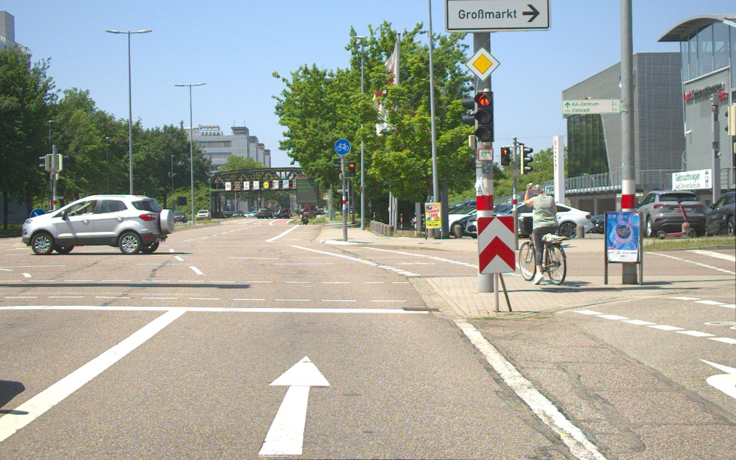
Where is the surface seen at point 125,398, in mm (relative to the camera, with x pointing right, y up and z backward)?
(-1856, -1336, -10176)

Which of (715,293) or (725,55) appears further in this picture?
(725,55)

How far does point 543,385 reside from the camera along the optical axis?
11211 millimetres

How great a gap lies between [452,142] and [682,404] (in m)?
38.7

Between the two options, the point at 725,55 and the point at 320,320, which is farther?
the point at 725,55

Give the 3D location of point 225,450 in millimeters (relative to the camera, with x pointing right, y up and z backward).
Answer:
(-865, -1387, -8128)

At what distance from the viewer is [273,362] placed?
491 inches

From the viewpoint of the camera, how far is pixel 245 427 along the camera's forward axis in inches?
350

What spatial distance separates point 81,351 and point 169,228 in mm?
23089

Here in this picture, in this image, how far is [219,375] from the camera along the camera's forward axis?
37.7ft

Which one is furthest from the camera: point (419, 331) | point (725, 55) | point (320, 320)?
point (725, 55)

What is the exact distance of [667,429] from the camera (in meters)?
9.20

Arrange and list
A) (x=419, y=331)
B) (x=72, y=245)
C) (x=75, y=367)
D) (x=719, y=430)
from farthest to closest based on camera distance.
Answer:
(x=72, y=245) → (x=419, y=331) → (x=75, y=367) → (x=719, y=430)

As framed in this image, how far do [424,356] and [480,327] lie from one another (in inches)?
112

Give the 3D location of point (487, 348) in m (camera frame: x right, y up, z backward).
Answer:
(1.28, -1.28, -13.74)

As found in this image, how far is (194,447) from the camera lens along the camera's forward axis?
325 inches

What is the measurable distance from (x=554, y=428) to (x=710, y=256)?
2463 cm

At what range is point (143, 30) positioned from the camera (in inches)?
2598

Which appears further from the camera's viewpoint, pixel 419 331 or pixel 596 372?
pixel 419 331

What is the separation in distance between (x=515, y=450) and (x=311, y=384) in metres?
3.08

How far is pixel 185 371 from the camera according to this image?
1175 centimetres

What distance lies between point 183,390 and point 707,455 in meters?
4.32

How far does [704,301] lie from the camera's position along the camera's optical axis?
1958cm
